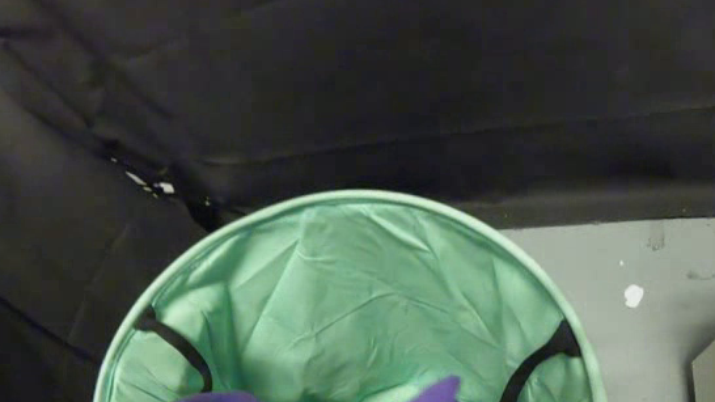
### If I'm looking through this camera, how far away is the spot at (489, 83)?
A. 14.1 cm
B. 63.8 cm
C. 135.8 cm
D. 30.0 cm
B

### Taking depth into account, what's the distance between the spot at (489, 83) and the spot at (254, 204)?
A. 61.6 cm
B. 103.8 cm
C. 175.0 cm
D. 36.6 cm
A

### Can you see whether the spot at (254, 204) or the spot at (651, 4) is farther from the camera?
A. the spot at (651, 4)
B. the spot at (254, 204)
B

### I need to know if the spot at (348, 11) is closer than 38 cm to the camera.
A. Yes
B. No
B

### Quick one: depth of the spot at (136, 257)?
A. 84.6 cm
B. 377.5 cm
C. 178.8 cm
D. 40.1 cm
A

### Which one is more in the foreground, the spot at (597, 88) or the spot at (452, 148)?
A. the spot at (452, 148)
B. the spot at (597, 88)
B

